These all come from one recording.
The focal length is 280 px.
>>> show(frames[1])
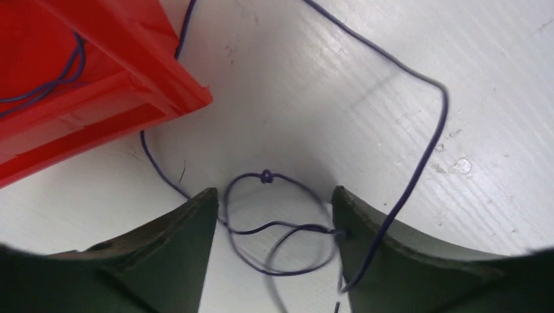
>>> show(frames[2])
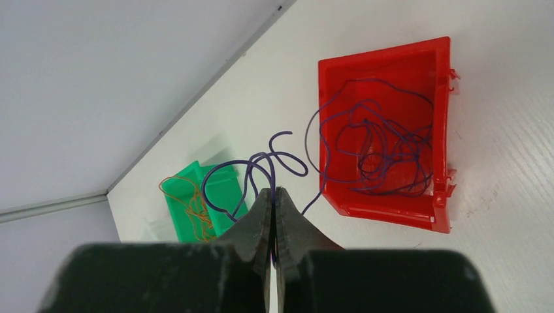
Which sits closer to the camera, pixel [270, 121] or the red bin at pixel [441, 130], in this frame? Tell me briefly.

The red bin at pixel [441, 130], it seems.

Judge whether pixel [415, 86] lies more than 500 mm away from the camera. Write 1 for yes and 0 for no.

0

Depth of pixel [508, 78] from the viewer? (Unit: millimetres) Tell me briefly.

Depth: 260 mm.

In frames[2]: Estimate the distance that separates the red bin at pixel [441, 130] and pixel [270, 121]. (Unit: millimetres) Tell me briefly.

roughly 256 mm

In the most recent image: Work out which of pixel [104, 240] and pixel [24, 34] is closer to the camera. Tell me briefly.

That's pixel [24, 34].

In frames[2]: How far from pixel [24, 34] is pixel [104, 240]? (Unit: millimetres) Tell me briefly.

720 mm

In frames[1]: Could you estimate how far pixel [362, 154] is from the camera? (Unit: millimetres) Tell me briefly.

It's roughly 143 mm from the lens.

